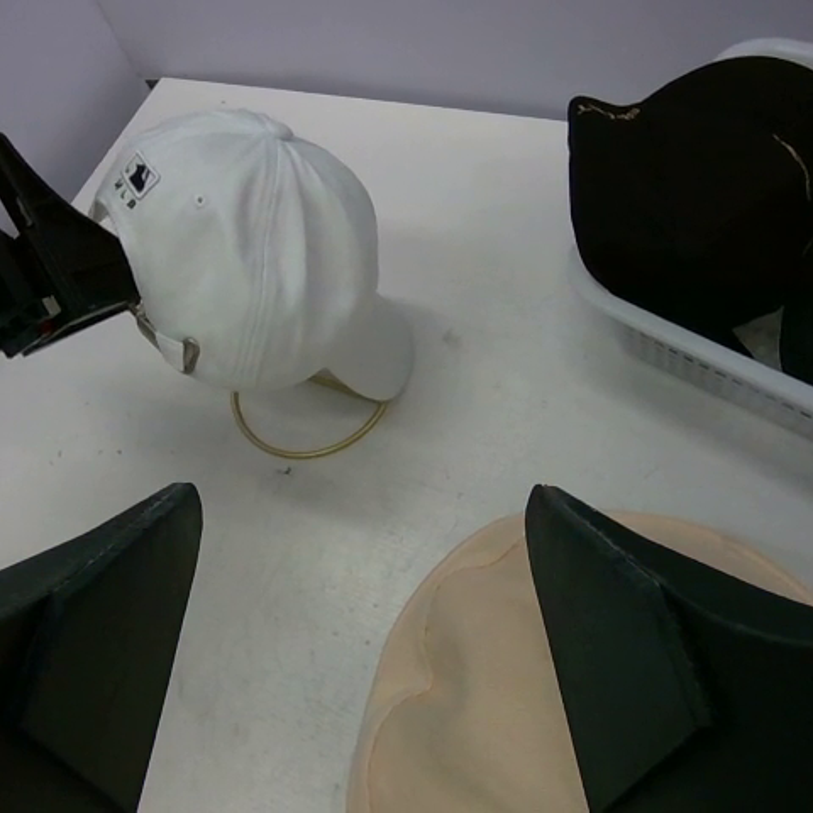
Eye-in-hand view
### lateral delta fingertips to the tan hat near (464, 735)
Use cm.
right: 3

### Right or left: which way to slide the gripper toward the black cap marked SPORT near (707, 185)?
right

### Report the distance the black cap marked SPORT near (707, 185) lies ahead of the fingertips along the gripper's heading. Use cm.
26

